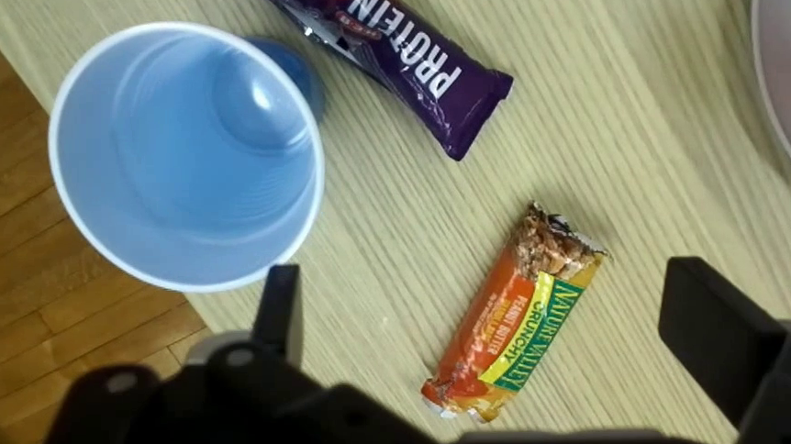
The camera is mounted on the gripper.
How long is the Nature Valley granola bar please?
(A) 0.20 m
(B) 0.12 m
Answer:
(B) 0.12 m
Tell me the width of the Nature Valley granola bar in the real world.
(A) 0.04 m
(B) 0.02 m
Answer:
(A) 0.04 m
